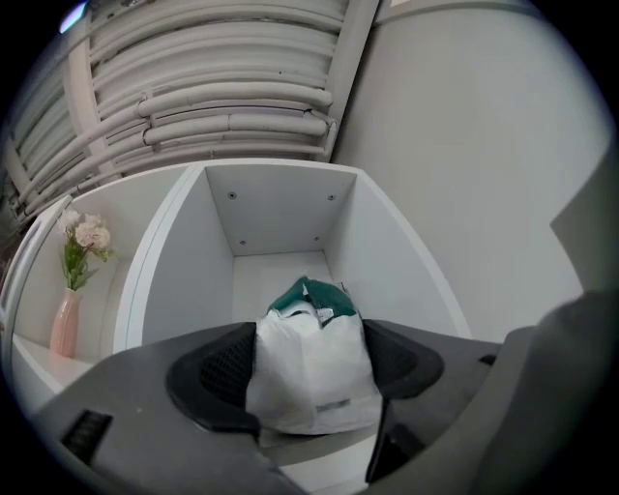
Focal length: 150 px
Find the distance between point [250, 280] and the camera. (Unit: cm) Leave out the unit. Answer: 33.1
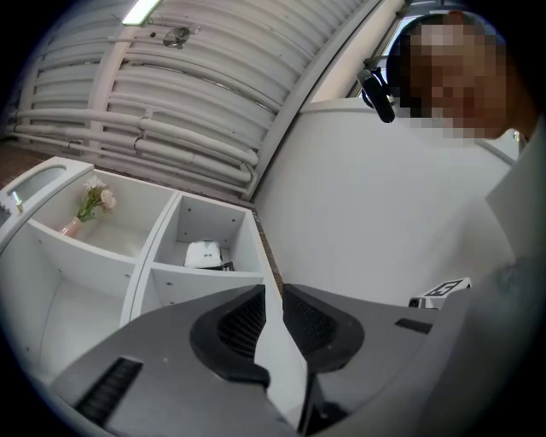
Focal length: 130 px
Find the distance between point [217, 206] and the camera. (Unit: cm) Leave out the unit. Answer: 48.1
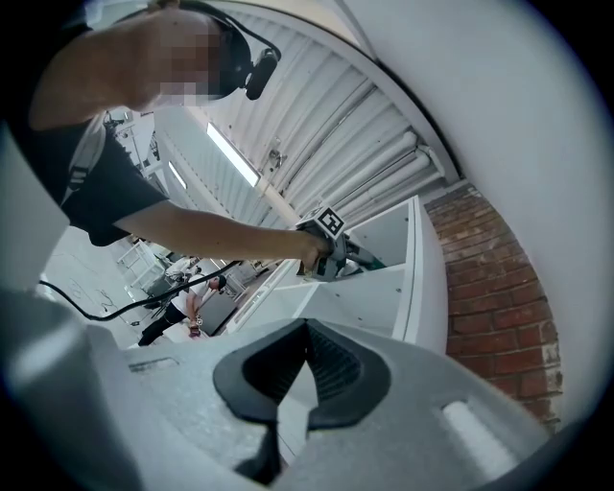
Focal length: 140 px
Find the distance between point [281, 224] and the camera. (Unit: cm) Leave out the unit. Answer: 272.5
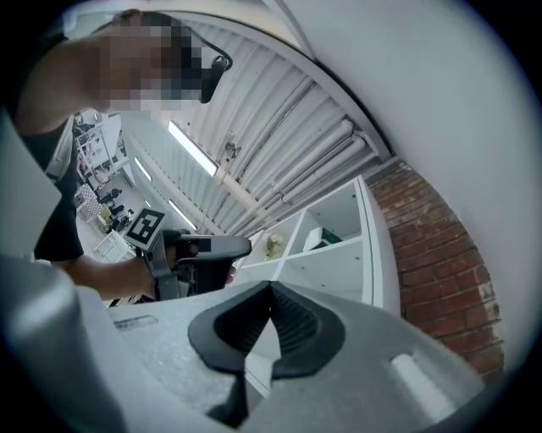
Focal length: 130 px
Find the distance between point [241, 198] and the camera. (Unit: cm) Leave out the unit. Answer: 214.8
